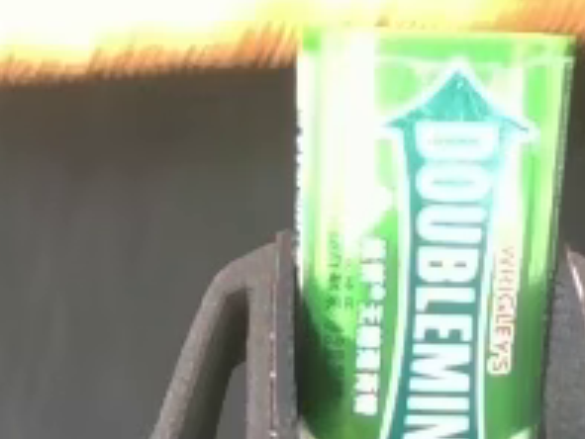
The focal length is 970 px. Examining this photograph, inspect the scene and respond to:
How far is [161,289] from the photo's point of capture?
232mm

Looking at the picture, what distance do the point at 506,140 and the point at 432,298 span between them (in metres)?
0.020

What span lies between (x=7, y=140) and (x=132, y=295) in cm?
4.7

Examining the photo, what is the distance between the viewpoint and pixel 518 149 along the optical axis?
0.364 ft

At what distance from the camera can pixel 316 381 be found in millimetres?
120

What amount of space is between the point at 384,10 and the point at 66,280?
0.320ft

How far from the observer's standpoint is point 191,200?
0.232 m

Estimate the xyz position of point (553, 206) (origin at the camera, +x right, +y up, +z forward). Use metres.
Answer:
(0.032, 0.002, 0.116)

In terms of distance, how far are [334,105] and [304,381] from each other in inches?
1.36

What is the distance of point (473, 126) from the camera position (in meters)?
0.110

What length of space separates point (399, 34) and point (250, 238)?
0.413 ft

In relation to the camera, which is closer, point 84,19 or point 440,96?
point 440,96

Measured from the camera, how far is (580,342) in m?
0.109

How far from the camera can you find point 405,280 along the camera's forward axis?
11.3 centimetres

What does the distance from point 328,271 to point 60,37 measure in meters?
0.115

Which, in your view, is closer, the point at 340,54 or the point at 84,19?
the point at 340,54

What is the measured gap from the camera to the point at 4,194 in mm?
235

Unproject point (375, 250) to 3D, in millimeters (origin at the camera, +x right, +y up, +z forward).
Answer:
(10, -4, 113)

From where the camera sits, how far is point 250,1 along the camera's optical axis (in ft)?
0.610

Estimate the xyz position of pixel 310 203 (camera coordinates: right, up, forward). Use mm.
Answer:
(2, 2, 117)
